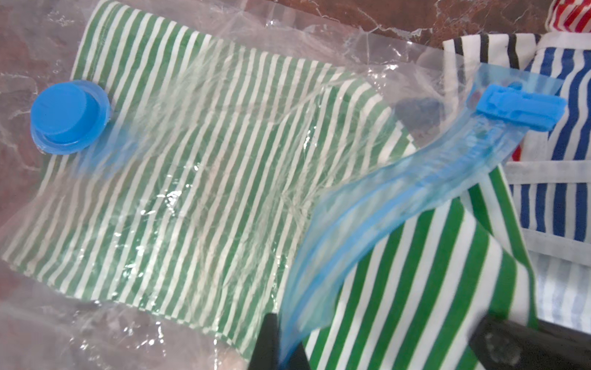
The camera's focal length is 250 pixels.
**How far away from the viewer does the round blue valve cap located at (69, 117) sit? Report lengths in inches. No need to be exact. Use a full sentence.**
The estimated depth of the round blue valve cap located at (69, 117) from the camera is 6 inches.

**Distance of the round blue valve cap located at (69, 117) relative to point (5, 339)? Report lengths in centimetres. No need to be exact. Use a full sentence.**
Between point (5, 339) and the round blue valve cap located at (69, 117), the distance is 15 centimetres.

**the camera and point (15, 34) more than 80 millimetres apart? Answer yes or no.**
Yes.

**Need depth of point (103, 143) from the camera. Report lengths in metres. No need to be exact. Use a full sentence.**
Looking through the camera, point (103, 143) is about 0.17 metres away.

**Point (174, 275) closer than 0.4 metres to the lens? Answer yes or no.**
Yes.

